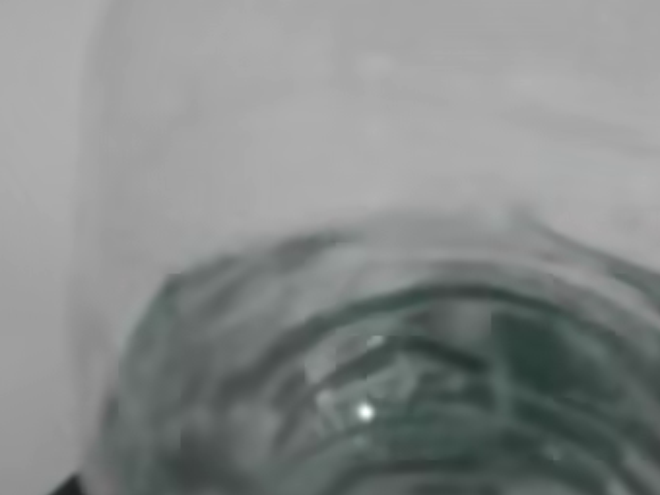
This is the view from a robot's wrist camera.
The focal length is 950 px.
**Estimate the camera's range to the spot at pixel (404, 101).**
about 13.1in

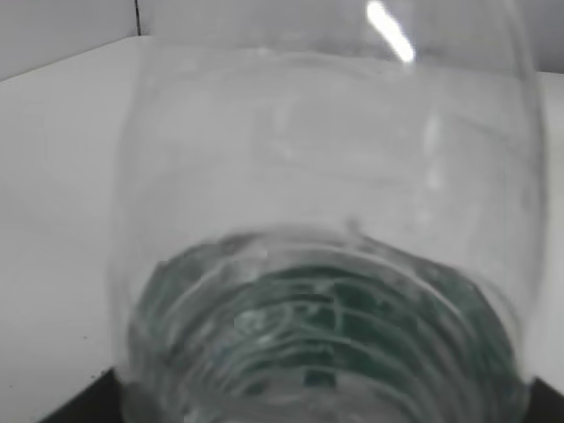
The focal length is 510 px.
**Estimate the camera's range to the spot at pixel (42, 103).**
about 17.0in

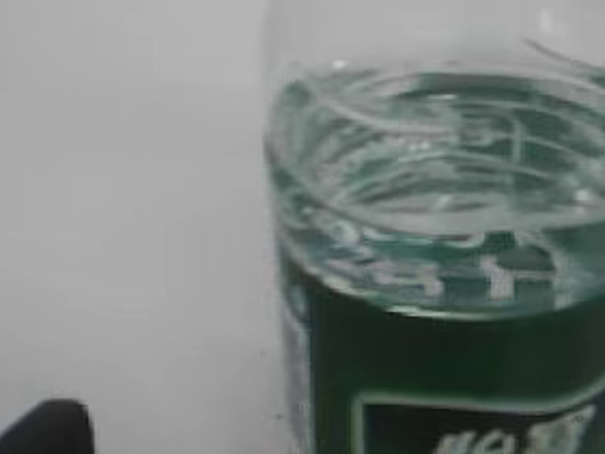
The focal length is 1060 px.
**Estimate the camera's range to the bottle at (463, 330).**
about 5.2in

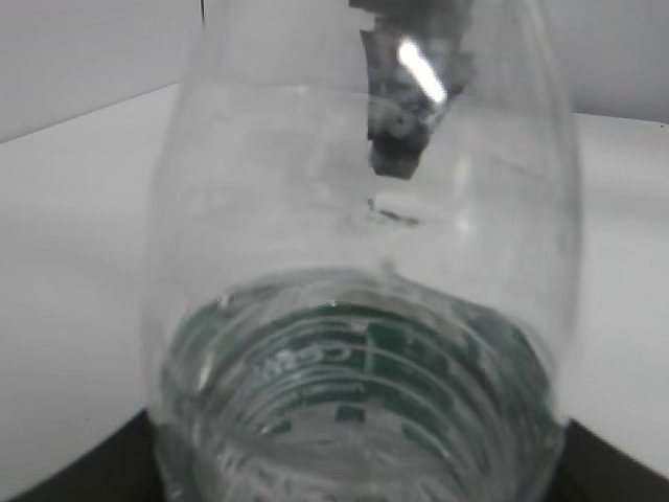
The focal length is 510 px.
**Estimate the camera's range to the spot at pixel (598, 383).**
about 8.4in

